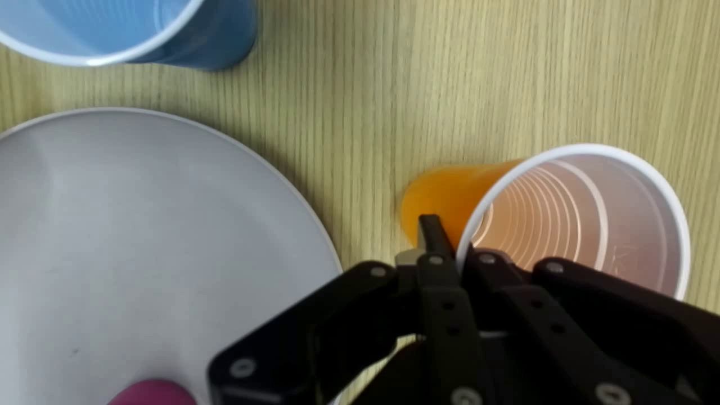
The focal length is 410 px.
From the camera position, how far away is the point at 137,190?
0.811 ft

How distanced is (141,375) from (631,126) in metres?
0.34

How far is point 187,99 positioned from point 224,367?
199mm

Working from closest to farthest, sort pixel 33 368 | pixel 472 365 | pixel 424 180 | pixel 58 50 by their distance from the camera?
pixel 472 365
pixel 58 50
pixel 424 180
pixel 33 368

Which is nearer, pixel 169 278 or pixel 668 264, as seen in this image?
pixel 668 264

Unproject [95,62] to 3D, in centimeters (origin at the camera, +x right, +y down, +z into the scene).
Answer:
(-8.3, -4.4, 12.9)

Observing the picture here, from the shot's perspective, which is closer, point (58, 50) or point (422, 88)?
point (58, 50)

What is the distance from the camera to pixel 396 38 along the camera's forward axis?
24.4cm

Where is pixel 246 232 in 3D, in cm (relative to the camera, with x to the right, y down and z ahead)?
(-7.1, 1.9, 25.2)

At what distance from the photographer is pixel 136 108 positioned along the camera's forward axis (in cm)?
23.5

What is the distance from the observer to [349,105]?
0.25m

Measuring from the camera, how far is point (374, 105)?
248mm

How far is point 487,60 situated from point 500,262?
16.3 centimetres

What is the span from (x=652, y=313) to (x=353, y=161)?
17.8cm

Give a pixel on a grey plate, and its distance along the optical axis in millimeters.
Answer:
[169, 224], 251 millimeters

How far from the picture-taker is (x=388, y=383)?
0.276ft

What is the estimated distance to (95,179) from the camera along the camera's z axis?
24.5 cm

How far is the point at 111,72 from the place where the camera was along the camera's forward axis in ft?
0.79
